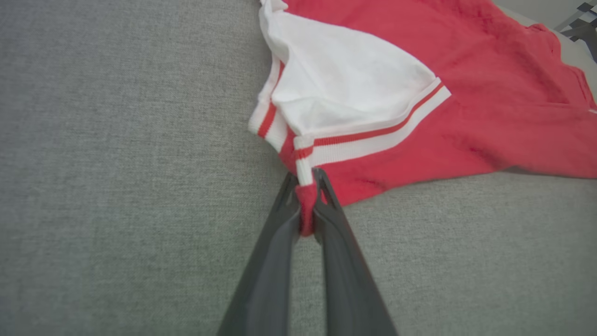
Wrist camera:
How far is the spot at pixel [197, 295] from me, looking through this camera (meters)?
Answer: 0.096 meters
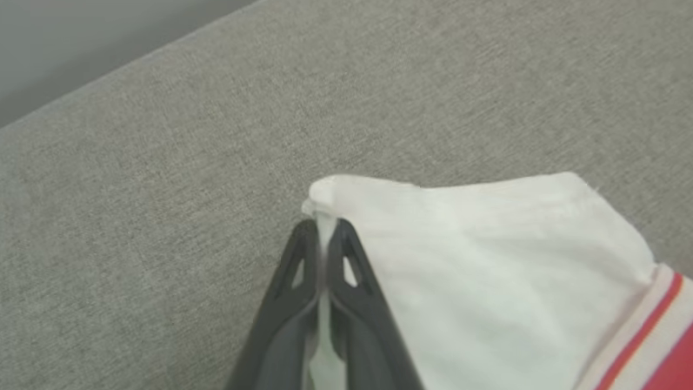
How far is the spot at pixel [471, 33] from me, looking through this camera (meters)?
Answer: 0.186 meters
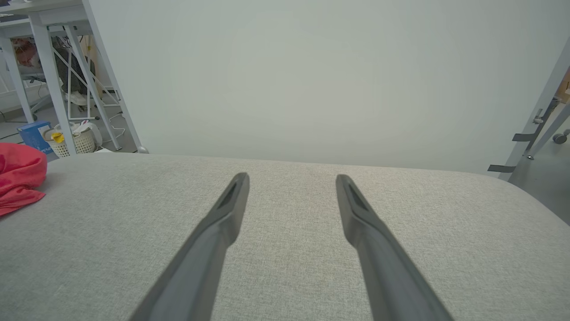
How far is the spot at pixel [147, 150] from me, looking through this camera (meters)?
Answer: 0.782 meters
